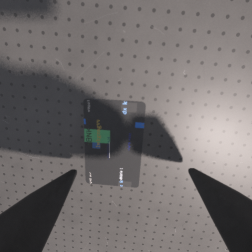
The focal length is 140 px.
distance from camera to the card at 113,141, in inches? 5.2 inches
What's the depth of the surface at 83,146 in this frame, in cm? 13.7 centimetres
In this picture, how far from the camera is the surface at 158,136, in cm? 12.8 centimetres
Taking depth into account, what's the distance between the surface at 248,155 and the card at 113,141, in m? 0.122 metres
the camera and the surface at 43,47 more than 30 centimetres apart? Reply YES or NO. NO
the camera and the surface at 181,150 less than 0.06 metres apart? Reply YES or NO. NO
